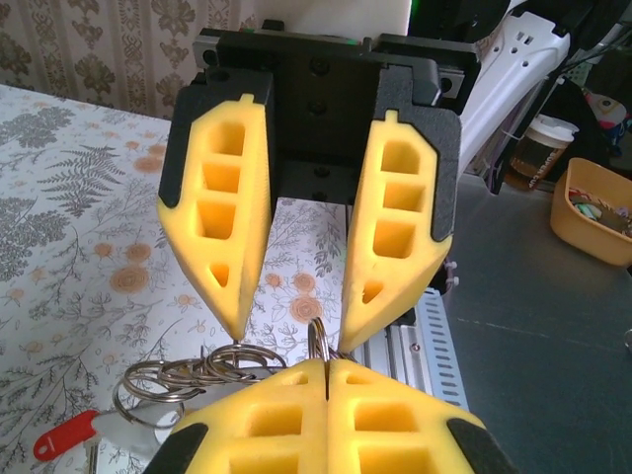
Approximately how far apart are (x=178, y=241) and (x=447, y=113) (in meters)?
0.085

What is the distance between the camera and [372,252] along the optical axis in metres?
0.101

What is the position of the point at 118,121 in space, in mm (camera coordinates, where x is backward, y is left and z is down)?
(-635, 335, -192)

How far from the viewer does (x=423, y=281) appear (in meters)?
0.106

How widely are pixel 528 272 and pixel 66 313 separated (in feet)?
2.049

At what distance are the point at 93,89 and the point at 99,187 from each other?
0.982 ft

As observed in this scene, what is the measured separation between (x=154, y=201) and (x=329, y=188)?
1.409ft

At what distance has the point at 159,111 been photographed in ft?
2.392

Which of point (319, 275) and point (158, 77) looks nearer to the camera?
point (319, 275)

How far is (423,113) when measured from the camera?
0.112 meters

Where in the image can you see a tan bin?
(597, 212)

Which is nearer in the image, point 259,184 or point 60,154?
point 259,184

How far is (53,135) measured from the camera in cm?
57.3

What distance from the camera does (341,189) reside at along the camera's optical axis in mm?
163

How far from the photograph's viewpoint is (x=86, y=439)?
1.025ft

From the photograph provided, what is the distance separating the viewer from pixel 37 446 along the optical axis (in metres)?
0.302

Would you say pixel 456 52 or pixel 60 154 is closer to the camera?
pixel 456 52

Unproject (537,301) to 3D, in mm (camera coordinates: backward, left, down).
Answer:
(-558, -319, 94)

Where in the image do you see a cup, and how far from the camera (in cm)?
(538, 158), 73.3 cm

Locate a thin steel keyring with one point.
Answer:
(320,341)
